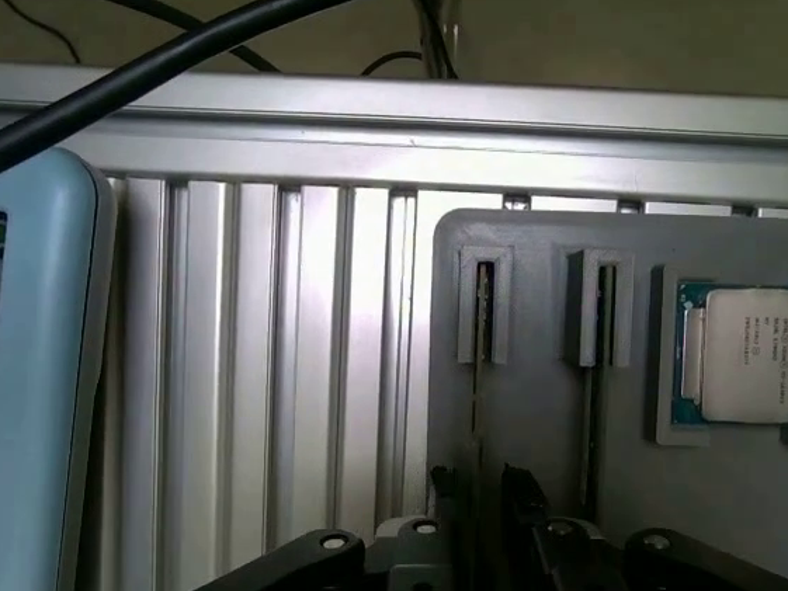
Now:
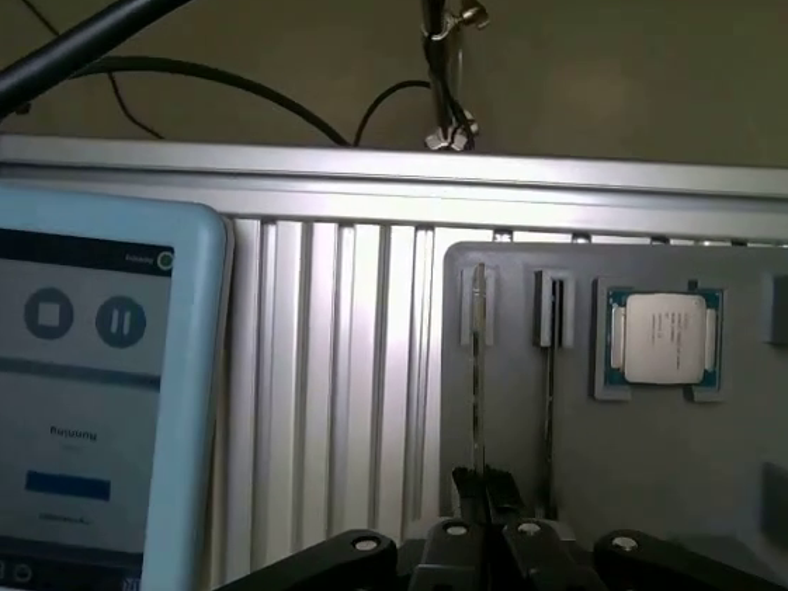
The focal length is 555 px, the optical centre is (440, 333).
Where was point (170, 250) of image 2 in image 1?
[3, 218]
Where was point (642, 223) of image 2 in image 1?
[717, 186]
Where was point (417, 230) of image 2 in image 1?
[393, 195]
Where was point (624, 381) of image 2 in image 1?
[700, 418]
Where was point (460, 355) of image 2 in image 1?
[456, 375]
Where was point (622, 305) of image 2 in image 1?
[700, 305]
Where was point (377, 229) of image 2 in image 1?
[334, 193]
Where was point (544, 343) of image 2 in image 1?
[585, 359]
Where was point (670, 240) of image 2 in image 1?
[759, 211]
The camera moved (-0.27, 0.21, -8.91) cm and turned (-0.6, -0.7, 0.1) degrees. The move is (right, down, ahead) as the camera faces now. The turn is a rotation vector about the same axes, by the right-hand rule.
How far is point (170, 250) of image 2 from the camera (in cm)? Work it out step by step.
Match in image 1: (3, 218)
Lens distortion: small
With the camera's turn undone = (3, 218) rotated by (0.6, 0.7, -0.1) degrees = (13, 214)
Shift in x = 13 - 170 = -157 px
Pixels from centre = 13 - 440 = -427 px
Depth = (focal length * move right - pixels from centre * move ahead) / shift = (555 * (-0.27) - (-427) * (-8.91)) / (-157) = (-149.85 - 3804.57) / (-157) = -3954.42 / (-157) = 25.2 cm
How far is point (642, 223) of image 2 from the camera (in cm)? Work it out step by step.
Match in image 1: (717, 186)
Lens distortion: small
With the camera's turn undone = (717, 186) rotated by (0.6, 0.7, -0.1) degrees = (726, 178)
Shift in x = 726 - 642 = 84 px
Pixels from centre = 726 - 440 = 286 px
Depth = (focal length * move right - pixels from centre * move ahead) / shift = (555 * (-0.27) - 286 * (-8.91)) / 84 = (-149.85 - (-2548.26)) / 84 = 2398.41 / 84 = 28.6 cm
